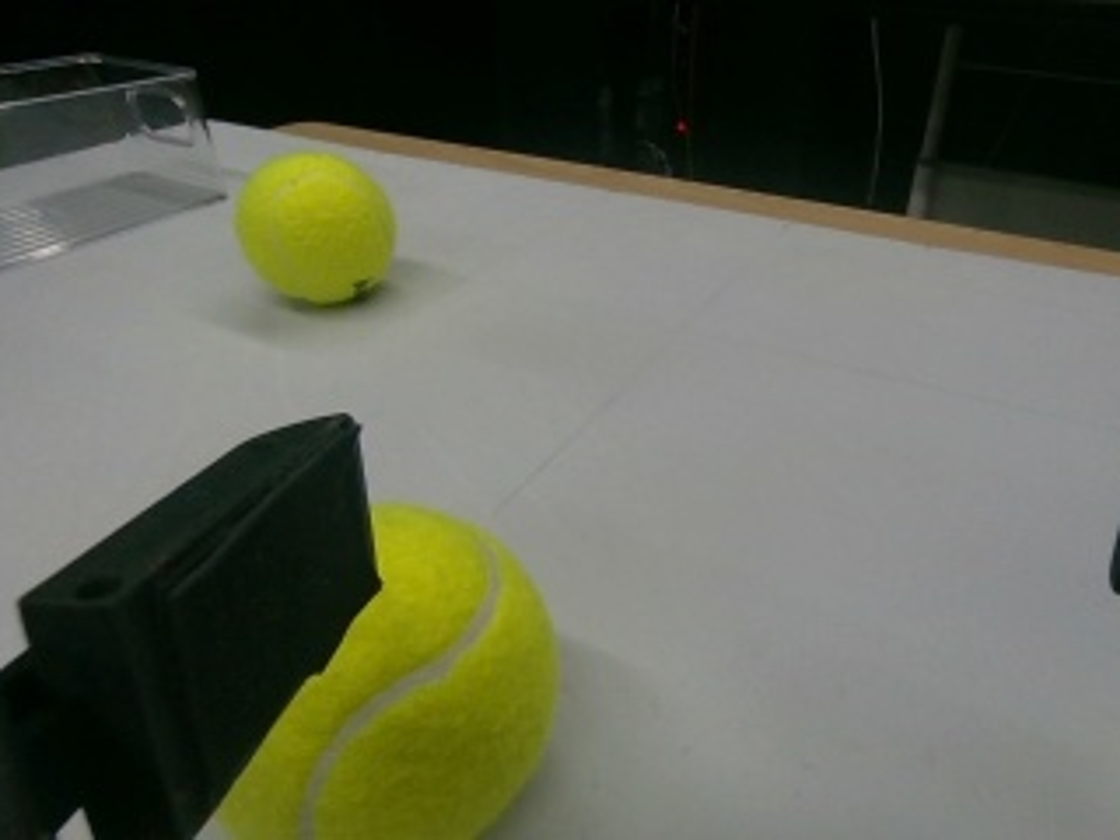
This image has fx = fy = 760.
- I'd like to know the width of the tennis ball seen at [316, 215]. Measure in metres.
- 0.063 m
